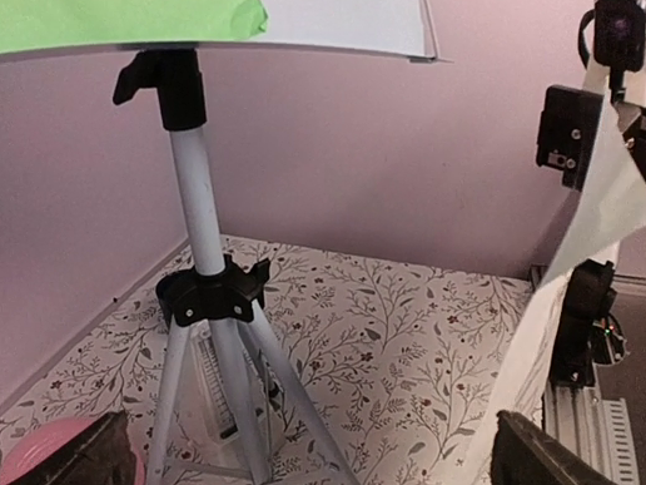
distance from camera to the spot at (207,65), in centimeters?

80.4 cm

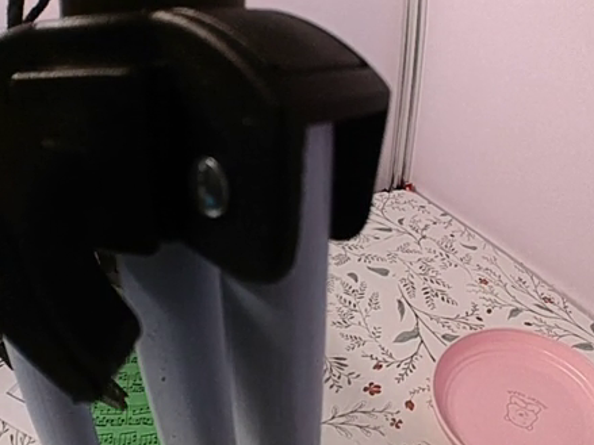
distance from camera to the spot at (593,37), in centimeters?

47.3 cm

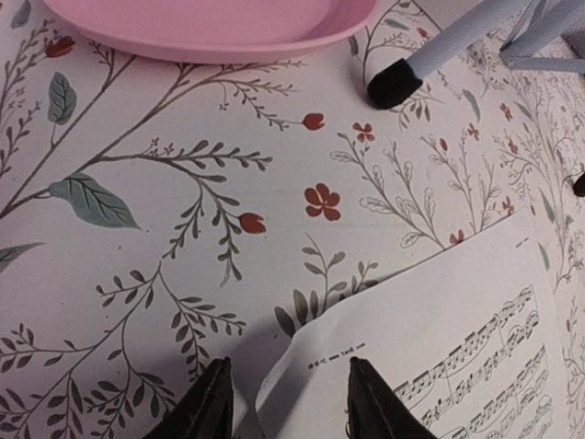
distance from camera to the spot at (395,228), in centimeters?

13.7 cm

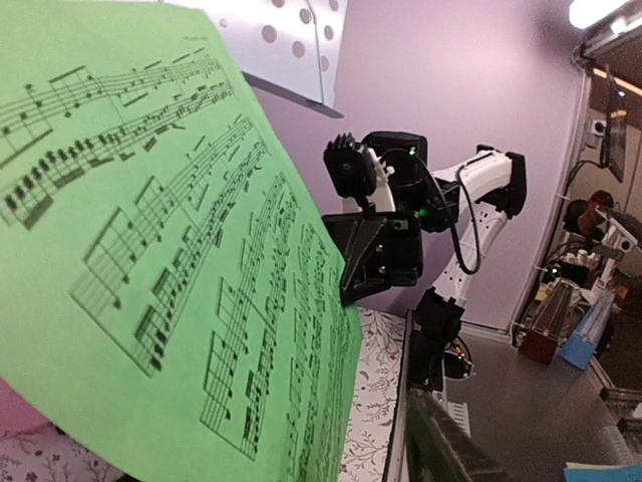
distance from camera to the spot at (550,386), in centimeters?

58.2 cm

